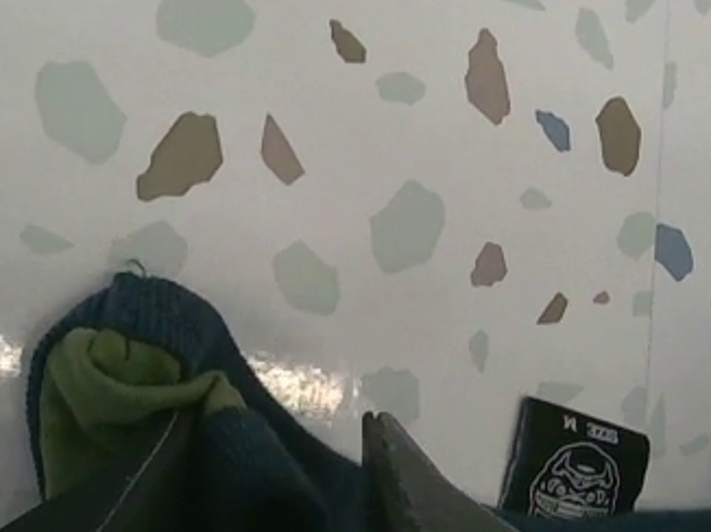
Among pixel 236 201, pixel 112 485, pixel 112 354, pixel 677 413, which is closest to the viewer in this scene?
pixel 112 485

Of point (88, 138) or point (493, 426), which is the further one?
point (493, 426)

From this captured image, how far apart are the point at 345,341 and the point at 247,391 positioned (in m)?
0.024

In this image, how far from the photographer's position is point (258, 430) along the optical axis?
14.1 cm

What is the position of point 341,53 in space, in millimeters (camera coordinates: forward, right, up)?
(174, -3, 43)

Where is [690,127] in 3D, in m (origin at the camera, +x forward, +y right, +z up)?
(0.223, 0.086, 0.036)

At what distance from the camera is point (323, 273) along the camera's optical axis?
0.169 meters

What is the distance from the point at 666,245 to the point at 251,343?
0.114 m

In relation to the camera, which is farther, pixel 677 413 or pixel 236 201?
pixel 677 413

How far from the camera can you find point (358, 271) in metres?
0.172

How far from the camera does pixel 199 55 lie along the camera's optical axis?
6.28 inches

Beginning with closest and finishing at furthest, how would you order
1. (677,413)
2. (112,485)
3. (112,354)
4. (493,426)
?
(112,485) < (112,354) < (493,426) < (677,413)

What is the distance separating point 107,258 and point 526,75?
0.105 metres

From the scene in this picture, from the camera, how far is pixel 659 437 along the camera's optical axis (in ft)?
0.688

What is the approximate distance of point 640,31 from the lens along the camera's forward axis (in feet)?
0.711

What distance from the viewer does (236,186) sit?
6.35 inches

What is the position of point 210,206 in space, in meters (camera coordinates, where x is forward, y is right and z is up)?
(0.158, -0.027, 0.011)

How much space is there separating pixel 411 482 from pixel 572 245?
10.7cm

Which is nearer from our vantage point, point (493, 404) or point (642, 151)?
point (493, 404)

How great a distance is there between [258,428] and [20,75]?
72 millimetres

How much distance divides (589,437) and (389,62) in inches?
3.80

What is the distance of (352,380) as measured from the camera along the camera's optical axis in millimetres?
170

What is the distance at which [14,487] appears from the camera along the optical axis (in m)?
0.138
